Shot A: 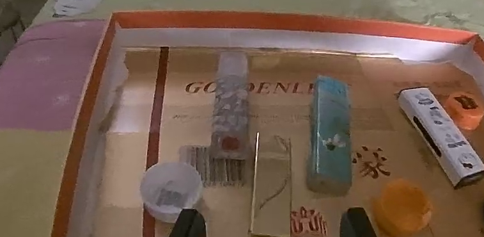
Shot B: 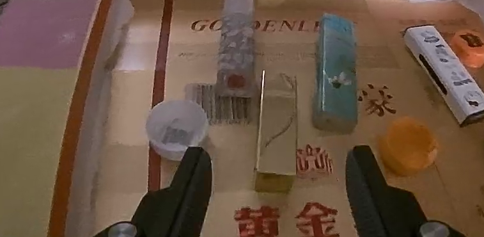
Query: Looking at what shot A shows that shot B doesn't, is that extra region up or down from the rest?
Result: up
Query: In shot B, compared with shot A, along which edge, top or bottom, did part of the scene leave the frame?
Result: top
